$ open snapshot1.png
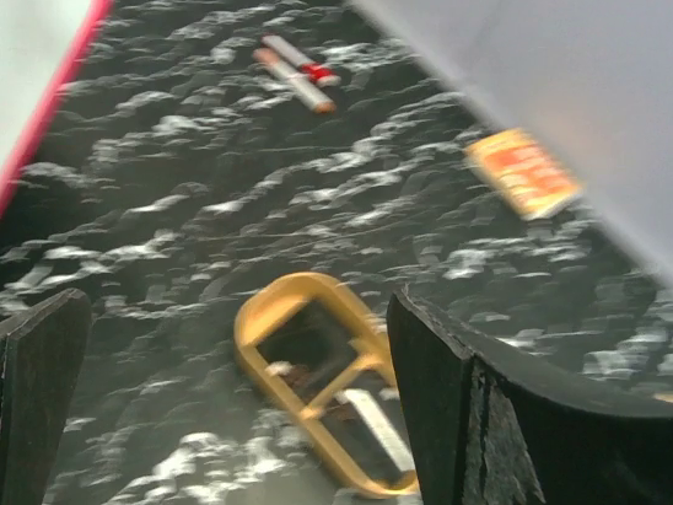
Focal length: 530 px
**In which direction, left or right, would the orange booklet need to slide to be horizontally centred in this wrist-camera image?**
Left.

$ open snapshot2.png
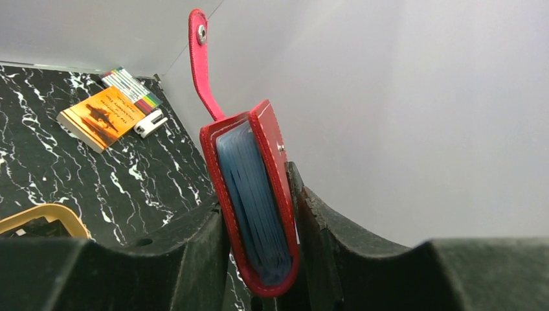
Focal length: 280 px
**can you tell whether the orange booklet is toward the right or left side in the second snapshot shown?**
Left.

